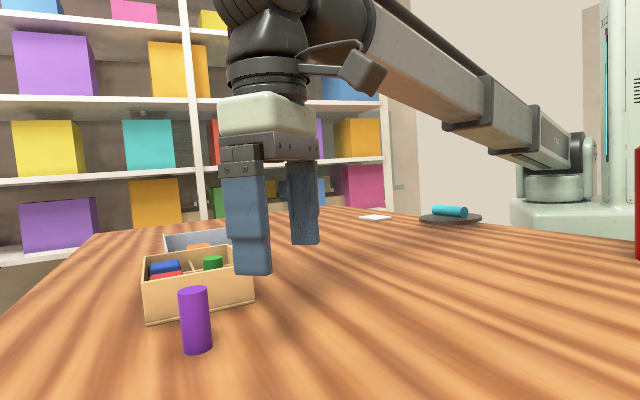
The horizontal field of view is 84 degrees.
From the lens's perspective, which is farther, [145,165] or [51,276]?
[145,165]

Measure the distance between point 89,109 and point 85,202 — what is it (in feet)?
1.755

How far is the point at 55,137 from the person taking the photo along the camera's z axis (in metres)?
1.898

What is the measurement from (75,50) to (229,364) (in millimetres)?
2222

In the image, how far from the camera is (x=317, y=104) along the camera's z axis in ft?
7.901

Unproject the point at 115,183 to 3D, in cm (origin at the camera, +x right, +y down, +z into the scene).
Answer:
(-141.4, -11.4, 246.0)

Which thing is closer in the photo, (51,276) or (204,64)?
(51,276)

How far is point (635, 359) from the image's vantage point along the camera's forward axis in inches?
10.18

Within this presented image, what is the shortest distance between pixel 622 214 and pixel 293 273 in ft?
2.440

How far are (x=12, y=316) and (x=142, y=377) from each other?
0.963ft

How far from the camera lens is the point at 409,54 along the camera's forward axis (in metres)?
0.405

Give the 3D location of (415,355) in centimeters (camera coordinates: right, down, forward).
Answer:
(7.7, 12.5, 28.6)

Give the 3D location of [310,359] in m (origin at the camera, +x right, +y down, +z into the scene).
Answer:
(-0.008, 0.131, 0.292)

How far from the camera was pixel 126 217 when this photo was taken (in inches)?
98.33

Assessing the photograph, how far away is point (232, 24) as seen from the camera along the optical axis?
30.0 cm

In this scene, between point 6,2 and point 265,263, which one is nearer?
point 265,263

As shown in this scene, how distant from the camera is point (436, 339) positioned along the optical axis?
0.309 m

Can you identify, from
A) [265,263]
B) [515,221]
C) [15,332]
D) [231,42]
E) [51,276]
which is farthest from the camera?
[515,221]

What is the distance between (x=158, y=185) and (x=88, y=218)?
16.02 inches

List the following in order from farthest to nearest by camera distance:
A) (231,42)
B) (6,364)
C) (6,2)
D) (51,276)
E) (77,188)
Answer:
1. (77,188)
2. (6,2)
3. (51,276)
4. (6,364)
5. (231,42)

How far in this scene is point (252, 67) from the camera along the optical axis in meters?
0.270

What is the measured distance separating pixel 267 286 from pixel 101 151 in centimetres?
243.0

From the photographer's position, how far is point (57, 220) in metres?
1.942
